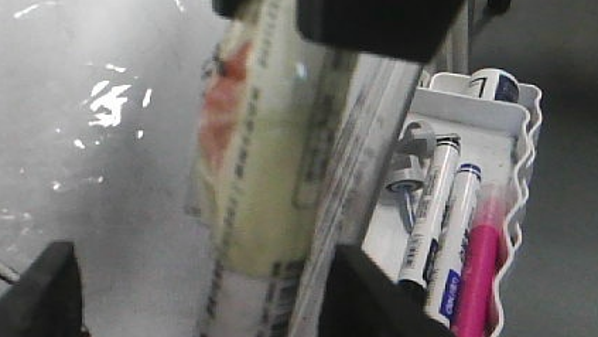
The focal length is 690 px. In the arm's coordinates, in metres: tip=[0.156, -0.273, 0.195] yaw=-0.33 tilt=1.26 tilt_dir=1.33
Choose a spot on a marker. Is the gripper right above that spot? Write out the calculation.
Marker: pixel (444, 288)
Where the gripper would land: (199, 292)
Error right in the picture: about 0.078 m
Error up in the picture: about 0.159 m
Picture right, in the arm's axes = (cos(yaw), sin(yaw)) = (cos(-0.33), sin(-0.33)) = (0.946, -0.324)
Picture up, in the arm's axes = (-sin(yaw), cos(yaw)) = (0.324, 0.946)
Move = error right * picture right + error up * picture up = 0.078 * (0.946, -0.324) + 0.159 * (0.324, 0.946) = (0.125, 0.125) m
Goal = tip + move = (0.156, -0.273) + (0.125, 0.125) = (0.281, -0.148) m
Distance to move = sqrt(0.125^2 + 0.125^2) = 0.177 m
Lined up (within 0.02 m)? 0.177 >= 0.02, so no
